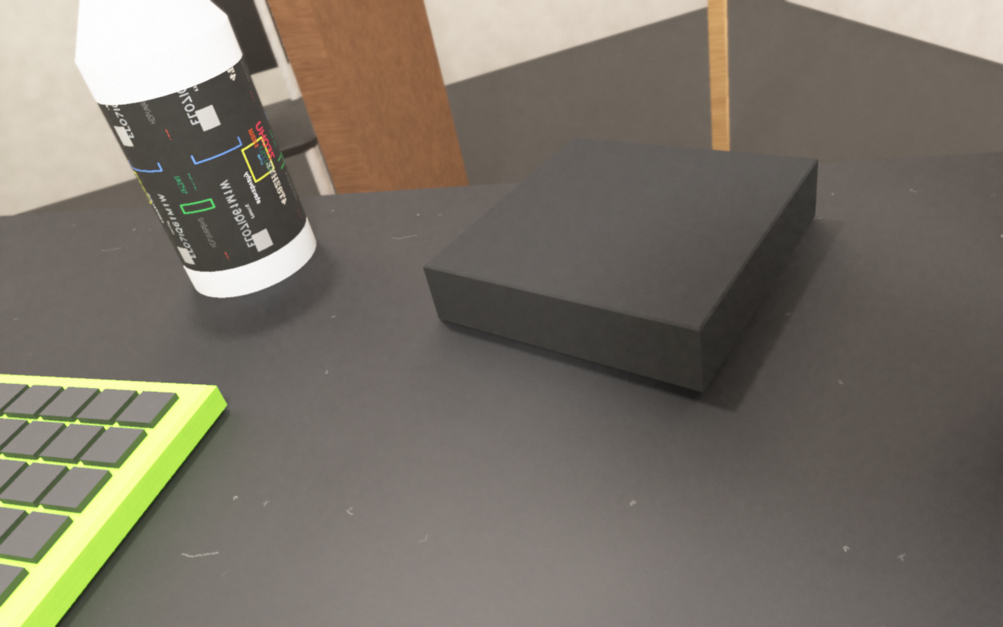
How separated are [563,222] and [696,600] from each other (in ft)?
0.524

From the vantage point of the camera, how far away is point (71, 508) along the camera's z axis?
0.240 meters

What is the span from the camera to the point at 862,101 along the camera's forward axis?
8.302ft

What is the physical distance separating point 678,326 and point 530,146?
8.572 feet

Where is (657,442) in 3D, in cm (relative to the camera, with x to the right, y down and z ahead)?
(4.9, 4.1, 23.6)

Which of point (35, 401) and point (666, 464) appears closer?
point (666, 464)

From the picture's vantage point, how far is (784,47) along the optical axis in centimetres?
306.9

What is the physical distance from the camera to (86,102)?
3.127 meters

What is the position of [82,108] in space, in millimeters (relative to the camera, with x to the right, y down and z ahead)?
(-1762, -862, 3135)

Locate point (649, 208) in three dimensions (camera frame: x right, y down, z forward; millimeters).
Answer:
(59, -42, 298)

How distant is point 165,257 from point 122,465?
0.617 feet

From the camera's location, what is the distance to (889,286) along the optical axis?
27.4 cm

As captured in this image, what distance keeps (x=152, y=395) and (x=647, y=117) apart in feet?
8.821

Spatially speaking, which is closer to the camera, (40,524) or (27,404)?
(40,524)

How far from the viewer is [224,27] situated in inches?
12.60

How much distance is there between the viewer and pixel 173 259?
411 mm

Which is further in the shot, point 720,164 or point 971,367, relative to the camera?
point 720,164

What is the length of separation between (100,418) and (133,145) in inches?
4.77

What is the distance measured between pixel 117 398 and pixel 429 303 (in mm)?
128

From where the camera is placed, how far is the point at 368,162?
140.9 cm

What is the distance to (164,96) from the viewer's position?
1.007 feet
